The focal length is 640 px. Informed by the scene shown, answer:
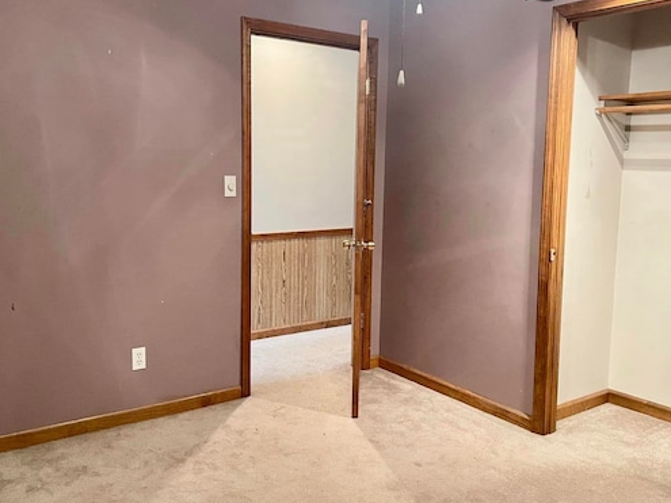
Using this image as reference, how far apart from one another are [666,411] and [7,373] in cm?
333

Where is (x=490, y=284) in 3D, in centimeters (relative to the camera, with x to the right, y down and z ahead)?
(84, 18, 349)

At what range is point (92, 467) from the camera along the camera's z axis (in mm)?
2822

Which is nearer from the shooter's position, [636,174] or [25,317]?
[25,317]

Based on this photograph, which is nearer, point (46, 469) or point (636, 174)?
point (46, 469)

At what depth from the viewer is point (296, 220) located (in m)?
5.13

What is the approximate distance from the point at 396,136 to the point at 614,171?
129cm

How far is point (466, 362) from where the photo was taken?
3.65 metres

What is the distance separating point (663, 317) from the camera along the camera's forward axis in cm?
347

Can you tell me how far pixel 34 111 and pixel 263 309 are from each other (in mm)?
2534

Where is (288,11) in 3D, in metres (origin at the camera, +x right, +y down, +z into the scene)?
(-0.26, -1.34, 3.58)

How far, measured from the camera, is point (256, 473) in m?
2.79

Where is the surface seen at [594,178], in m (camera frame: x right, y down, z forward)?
(1.37, -0.39, 3.42)

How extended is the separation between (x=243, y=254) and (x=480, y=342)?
1410 millimetres

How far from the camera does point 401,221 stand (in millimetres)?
4053

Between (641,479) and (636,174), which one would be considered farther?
(636,174)

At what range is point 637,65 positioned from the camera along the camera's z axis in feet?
11.5

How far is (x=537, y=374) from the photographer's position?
3.25 meters

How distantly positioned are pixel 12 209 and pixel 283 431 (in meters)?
1.65

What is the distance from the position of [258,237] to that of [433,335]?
5.54ft

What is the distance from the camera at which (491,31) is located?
11.1ft
